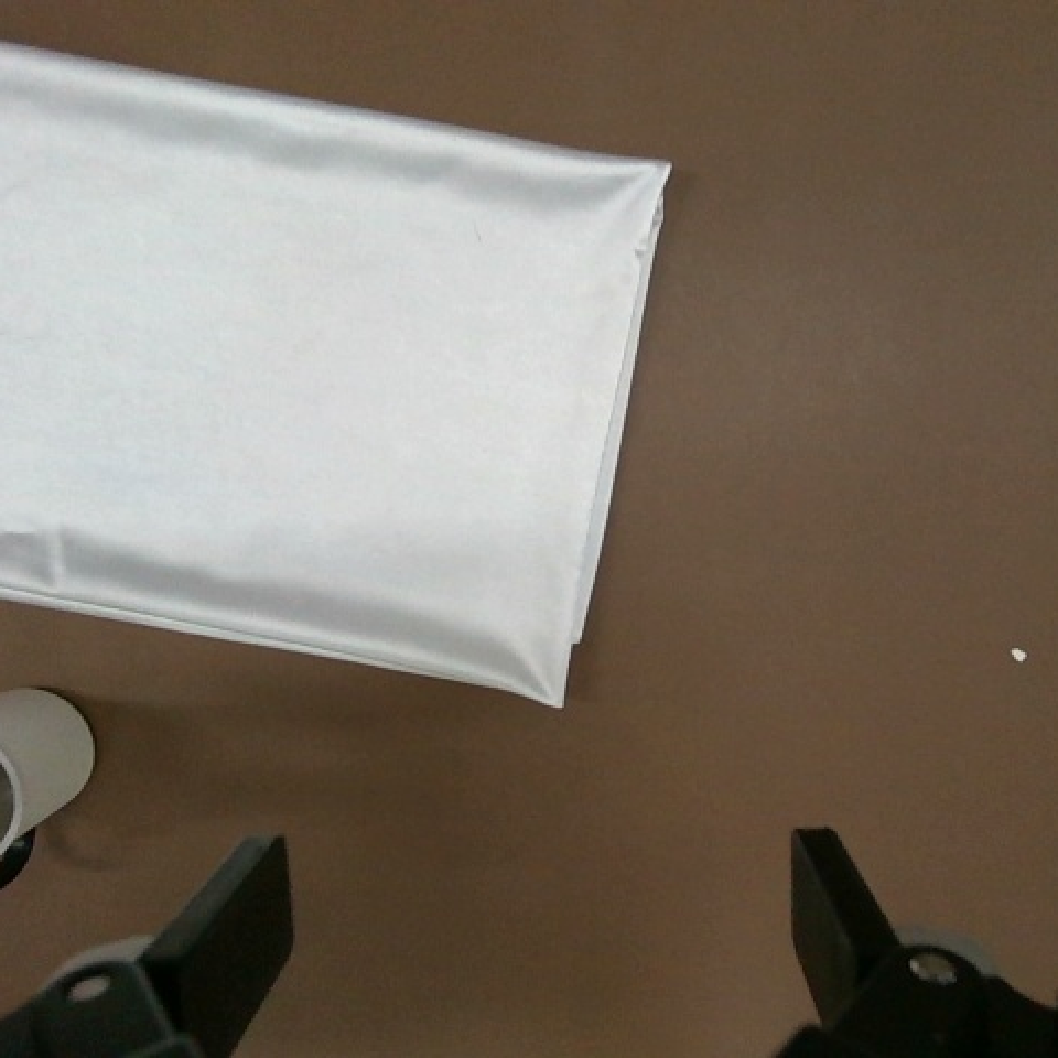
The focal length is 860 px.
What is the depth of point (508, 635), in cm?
55.8
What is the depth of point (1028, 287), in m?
0.538
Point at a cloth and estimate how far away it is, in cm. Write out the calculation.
Location: (258, 369)
Edge pixels: (184, 629), (280, 97)
Size in the image = sqrt((280 - 184)^2 + (629 - 97)^2) = 541 px
Real size ≈ 34.6 cm
Depth = focal length * real size / size in the image = 860 * 34.6 / 541 = 55.0 cm
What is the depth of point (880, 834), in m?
0.575
